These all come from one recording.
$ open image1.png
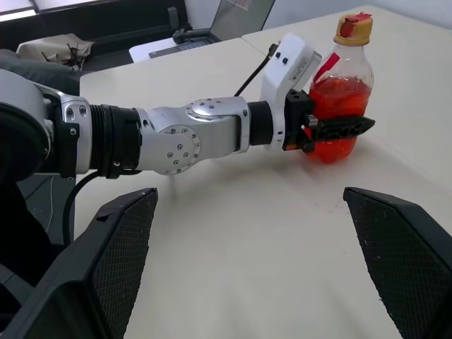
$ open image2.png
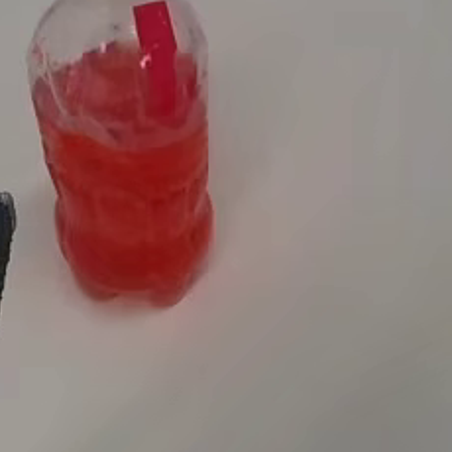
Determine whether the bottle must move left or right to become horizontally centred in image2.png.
right
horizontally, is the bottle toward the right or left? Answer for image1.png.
right
